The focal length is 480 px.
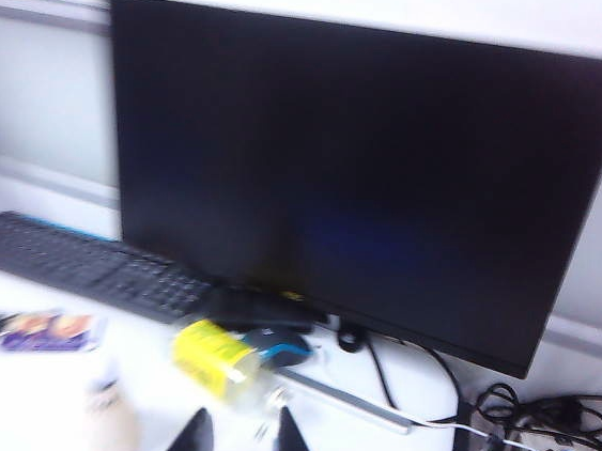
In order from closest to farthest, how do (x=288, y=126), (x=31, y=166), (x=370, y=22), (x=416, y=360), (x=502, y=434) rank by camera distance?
(x=370, y=22)
(x=288, y=126)
(x=502, y=434)
(x=416, y=360)
(x=31, y=166)

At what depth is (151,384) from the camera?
1.892ft

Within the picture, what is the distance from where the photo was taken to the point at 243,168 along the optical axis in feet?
1.90

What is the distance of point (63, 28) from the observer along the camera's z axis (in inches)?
28.40

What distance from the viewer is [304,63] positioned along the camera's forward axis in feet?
1.66

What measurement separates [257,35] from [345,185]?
185mm

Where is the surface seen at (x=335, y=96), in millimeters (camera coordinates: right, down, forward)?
(36, -134, 506)

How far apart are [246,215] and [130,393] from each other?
246 mm

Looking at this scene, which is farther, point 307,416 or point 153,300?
point 153,300

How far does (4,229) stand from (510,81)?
783 millimetres

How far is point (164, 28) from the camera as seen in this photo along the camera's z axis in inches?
21.77

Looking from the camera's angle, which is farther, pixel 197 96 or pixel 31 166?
pixel 31 166

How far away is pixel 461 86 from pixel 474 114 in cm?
3.0

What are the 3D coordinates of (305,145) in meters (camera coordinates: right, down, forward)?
(0.005, -0.088, 0.537)

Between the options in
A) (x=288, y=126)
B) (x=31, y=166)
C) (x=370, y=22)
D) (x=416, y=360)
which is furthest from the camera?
(x=31, y=166)

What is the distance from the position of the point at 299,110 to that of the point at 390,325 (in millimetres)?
272

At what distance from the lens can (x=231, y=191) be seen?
597 millimetres

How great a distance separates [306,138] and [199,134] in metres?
0.14

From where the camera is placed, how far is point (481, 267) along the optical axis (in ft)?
1.68

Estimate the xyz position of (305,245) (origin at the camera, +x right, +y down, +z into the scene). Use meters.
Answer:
(0.005, 0.024, 0.585)

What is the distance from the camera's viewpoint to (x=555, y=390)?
0.65 metres

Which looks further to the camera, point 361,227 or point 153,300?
point 153,300

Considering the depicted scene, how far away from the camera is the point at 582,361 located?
0.62 meters
